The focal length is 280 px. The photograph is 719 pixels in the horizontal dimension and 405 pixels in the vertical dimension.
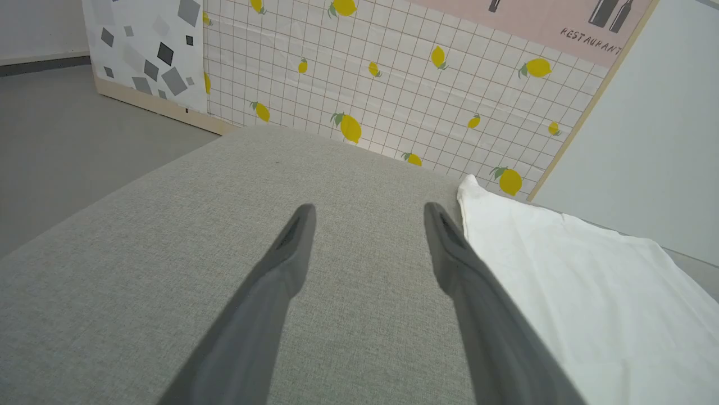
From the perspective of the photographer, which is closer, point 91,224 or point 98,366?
point 98,366

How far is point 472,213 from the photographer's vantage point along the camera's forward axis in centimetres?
36.8

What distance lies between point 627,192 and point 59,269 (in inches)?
59.81

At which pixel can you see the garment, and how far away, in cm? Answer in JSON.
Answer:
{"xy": [561, 281], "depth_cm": 29.7}

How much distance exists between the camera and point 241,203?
11.54 inches

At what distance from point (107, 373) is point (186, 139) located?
1.120 meters

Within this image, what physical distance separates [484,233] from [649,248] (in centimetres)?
32.3

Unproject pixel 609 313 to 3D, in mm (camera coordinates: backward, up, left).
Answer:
(-273, -124, -260)

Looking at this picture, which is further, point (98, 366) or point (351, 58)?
point (351, 58)

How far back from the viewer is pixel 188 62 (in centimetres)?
100.4

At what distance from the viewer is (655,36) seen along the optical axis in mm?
778

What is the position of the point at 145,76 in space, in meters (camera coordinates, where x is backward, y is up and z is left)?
(-1.077, 0.469, 0.852)

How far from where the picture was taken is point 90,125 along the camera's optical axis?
1020 millimetres

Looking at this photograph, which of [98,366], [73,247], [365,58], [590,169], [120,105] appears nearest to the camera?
[98,366]

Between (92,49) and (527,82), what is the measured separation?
1.606 meters

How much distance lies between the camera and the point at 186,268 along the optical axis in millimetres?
217

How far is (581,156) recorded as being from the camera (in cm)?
100.4

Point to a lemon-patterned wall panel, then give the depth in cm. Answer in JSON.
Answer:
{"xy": [364, 84], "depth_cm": 91.1}

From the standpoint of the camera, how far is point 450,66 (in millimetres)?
829
